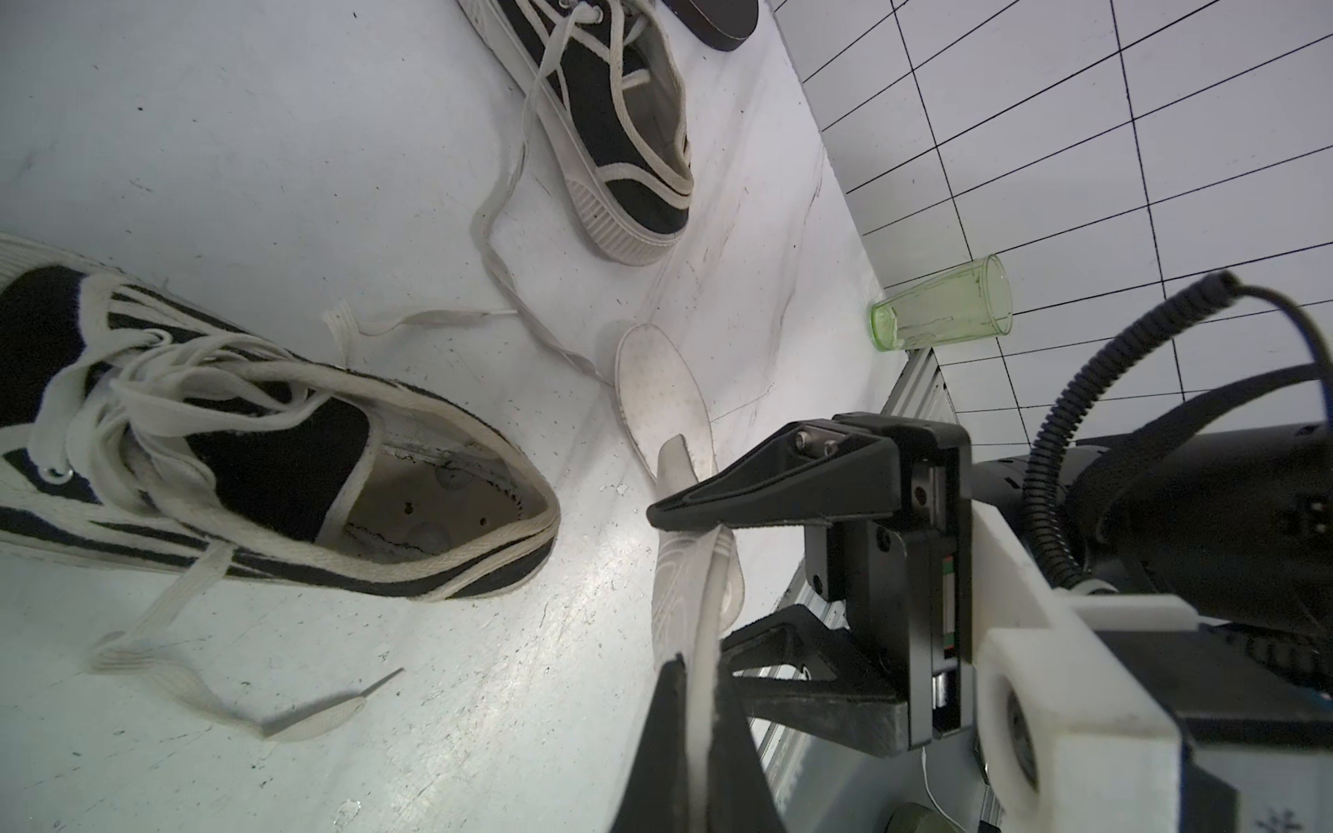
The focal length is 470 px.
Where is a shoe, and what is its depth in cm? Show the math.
Pixel: (608, 102)
Opposite edges: (547, 135), (677, 71)
Size in pixels = √((677 − 547)² + (135 − 71)²) = 145 px
Real size ≈ 9.1 cm
Distance = focal length × real size / size in pixels = 470 × 9.1 / 145 = 29.5 cm
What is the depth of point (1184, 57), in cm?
42.2
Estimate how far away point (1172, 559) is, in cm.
14.5
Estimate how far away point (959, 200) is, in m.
0.59
